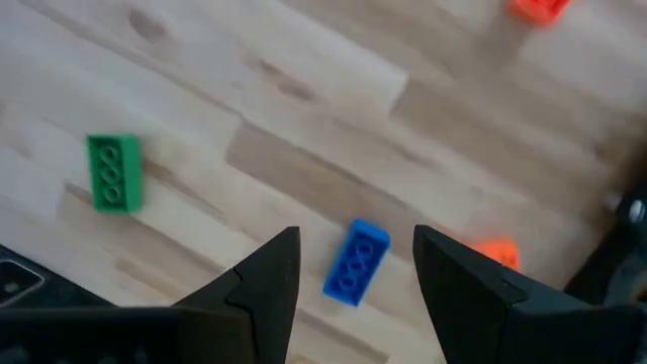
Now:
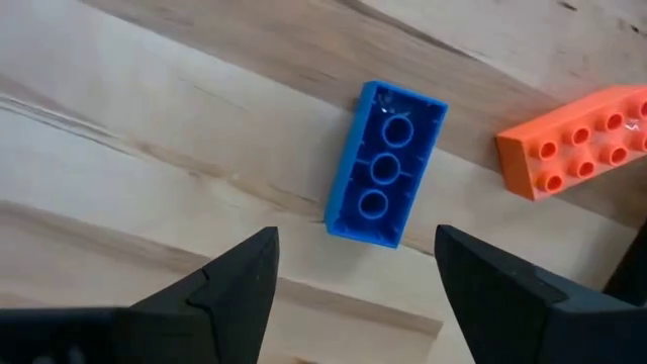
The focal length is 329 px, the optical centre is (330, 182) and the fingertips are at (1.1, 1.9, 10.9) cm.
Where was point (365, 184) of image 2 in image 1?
[344, 272]
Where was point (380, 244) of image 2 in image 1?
[348, 303]
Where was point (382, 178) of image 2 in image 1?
[354, 270]
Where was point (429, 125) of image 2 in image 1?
[381, 250]
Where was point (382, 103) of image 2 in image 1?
[359, 236]
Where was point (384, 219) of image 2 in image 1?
[352, 291]
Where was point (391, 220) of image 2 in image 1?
[356, 292]
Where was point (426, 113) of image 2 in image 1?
[378, 246]
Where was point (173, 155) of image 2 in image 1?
[255, 236]
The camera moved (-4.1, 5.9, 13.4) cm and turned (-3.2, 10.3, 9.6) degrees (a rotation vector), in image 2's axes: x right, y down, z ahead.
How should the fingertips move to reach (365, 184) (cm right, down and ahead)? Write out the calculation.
Same point in image 1: (344, 272)
Lens distortion: small
Corrected for the turn = (344, 272) rotated by (3.2, -10.3, -9.6) degrees = (298, 254)
Disparity in y = 254 − 184 = 70 px
Pixels from centre = 254 − 182 = 72 px
Depth = (focal length × move down − pixels from centre × move ahead) / disparity = (329 × 5.9 − 72 × 13.4) / 70 = (1941.1 − 964.8) / 70 = 976.3 / 70 = 13.9 cm
Right of the camera = (x − centre x) × depth / focal length = (365 − 330) × 13.9 / 329 = 1.5 cm
Down from the camera = (y − centre y) × depth / focal length = (184 − 182) × 13.9 / 329 = 0.1 cm
From the fingertips = (right, down, depth) − fingertips = (1.5, 0.1, 13.9) − (1.1, 1.9, 10.9) = (0.4, -1.8, 3.0) cm
Between the fingers? no
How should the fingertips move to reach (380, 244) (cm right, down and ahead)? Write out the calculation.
Same point in image 1: (348, 303)
Lens distortion: small
Corrected for the turn = (348, 303) rotated by (3.2, -10.3, -9.6) degrees = (307, 283)
Disparity in x = 307 − 380 = -73 px
Pixels from centre = 307 − 330 = -23 px
Depth = (focal length × move right − pixels from centre × move ahead) / disparity = (329 × (-4.1) − (-23) × 13.4) / (-73) = (-1348.9 − (-308.2)) / (-73) = -1040.7 / (-73) = 14.3 cm
Right of the camera = (x − centre x) × depth / focal length = (380 − 330) × 14.3 / 329 = 2.2 cm
Down from the camera = (y − centre y) × depth / focal length = (244 − 182) × 14.3 / 329 = 2.7 cm
From the fingertips = (right, down, depth) − fingertips = (2.2, 2.7, 14.3) − (1.1, 1.9, 10.9) = (1.1, 0.8, 3.4) cm
Between the fingers? no
